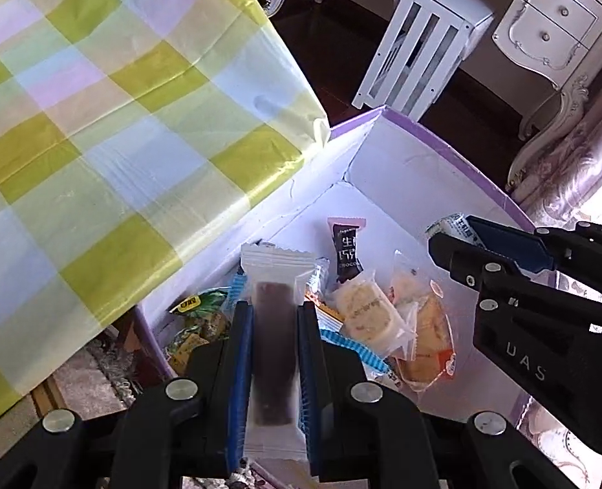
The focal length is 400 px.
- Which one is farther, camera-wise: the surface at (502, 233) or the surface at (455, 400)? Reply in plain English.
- The surface at (455, 400), I'd say.
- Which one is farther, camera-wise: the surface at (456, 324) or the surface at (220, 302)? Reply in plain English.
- The surface at (456, 324), I'd say.
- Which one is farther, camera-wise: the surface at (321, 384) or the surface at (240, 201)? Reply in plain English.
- The surface at (240, 201), I'd say.
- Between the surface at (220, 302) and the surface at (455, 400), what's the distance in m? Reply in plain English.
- It comes to 0.233 m.
